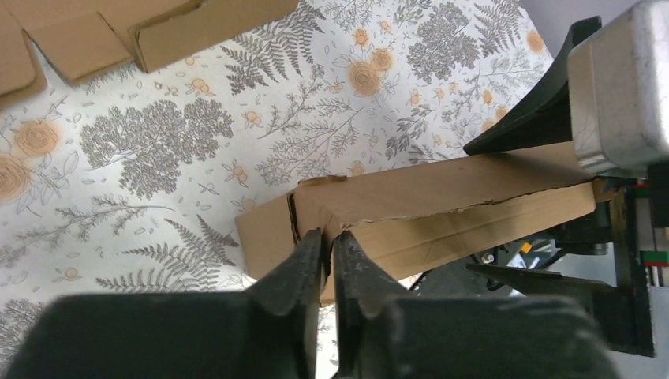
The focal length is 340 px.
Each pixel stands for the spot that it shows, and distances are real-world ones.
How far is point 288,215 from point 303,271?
0.331 feet

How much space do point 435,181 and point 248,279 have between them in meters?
0.23

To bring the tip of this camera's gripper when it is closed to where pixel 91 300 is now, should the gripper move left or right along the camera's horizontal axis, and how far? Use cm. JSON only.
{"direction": "left", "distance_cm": 2.2}

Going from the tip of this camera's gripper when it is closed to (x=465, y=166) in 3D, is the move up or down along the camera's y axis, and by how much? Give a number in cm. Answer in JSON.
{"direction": "up", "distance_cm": 3.5}

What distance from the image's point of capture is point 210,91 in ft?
1.12

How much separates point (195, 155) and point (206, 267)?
108 millimetres

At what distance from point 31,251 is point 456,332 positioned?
35.0cm

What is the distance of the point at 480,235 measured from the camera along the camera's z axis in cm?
21.1

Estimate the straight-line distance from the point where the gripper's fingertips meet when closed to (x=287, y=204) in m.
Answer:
0.05

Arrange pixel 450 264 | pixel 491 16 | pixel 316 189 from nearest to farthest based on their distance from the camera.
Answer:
pixel 316 189
pixel 450 264
pixel 491 16

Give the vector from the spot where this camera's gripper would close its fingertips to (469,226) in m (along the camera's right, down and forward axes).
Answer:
(0.083, 0.001, 0.057)

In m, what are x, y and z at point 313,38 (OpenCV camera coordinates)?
(-0.027, -0.183, 0.400)

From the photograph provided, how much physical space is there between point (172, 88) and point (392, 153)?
256mm

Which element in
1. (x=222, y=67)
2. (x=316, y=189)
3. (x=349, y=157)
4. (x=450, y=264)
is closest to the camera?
(x=316, y=189)

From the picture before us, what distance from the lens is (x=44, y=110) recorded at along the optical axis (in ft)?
0.93

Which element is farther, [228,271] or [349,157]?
[349,157]

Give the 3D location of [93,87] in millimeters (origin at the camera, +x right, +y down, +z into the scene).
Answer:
(-217, -95, 300)

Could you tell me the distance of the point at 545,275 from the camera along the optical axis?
17.6 centimetres

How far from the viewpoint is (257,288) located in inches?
3.14

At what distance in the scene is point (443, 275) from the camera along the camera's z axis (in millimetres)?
433

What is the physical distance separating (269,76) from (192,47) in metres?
0.08

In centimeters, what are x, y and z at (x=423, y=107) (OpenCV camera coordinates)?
(11.7, -11.5, 45.6)

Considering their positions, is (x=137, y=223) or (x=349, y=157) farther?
(x=349, y=157)

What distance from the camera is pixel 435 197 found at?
0.17 metres

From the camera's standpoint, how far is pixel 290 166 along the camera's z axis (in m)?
0.37

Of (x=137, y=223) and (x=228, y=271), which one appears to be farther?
(x=228, y=271)

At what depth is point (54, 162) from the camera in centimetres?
28.2
